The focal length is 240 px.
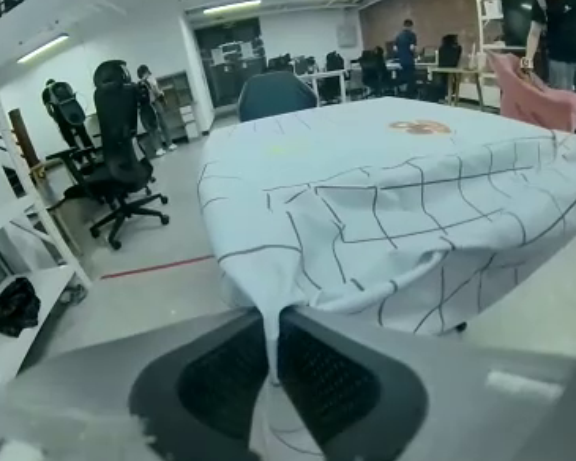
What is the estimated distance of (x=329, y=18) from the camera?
4.013 metres

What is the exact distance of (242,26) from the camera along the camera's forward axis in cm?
369.0

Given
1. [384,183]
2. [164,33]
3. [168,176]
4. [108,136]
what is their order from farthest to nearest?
[164,33] > [168,176] > [108,136] > [384,183]

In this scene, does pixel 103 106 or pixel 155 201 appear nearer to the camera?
pixel 103 106

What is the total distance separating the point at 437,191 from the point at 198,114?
411.6cm

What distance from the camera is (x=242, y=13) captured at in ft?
11.621

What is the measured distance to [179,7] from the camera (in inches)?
105.17

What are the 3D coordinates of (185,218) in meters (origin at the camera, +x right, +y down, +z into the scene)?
(-0.709, -0.067, 1.559)

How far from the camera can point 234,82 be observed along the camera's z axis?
4248 millimetres

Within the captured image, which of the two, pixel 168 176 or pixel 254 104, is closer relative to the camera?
pixel 254 104

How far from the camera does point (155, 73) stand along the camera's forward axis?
307.1 centimetres

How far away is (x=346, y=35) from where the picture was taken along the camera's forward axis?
14.087ft

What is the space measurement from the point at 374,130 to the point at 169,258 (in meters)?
1.212

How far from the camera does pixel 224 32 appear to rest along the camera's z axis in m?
3.675

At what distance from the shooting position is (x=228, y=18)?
3.539 meters

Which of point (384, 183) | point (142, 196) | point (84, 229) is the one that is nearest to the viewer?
point (384, 183)

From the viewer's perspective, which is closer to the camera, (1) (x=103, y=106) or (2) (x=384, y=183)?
(2) (x=384, y=183)

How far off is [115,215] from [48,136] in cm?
391.4

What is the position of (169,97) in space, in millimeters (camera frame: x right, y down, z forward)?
(-2014, -2221, 3304)

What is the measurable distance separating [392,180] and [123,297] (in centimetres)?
124.8

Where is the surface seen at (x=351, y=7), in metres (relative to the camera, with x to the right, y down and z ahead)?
(1.629, -5.107, 3.982)

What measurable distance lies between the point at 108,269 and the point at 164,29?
401.9cm

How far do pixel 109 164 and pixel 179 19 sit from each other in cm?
360.1
